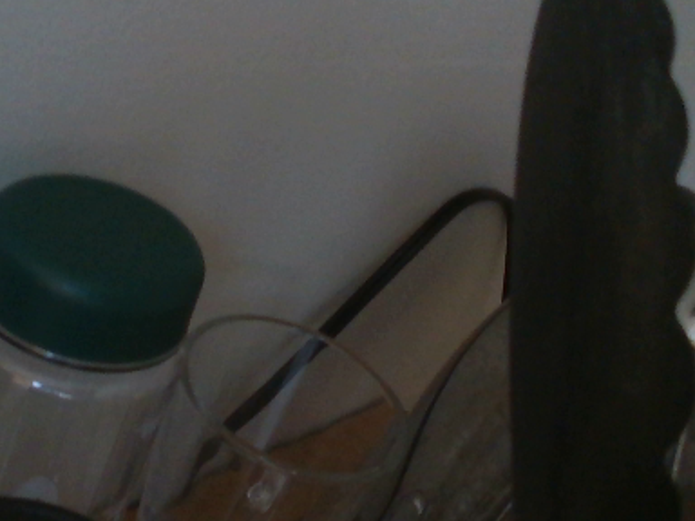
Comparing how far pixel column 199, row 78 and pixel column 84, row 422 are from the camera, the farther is pixel column 199, row 78.
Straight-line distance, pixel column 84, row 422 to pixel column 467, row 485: 0.155 m.
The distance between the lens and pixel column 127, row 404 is 0.278 m.
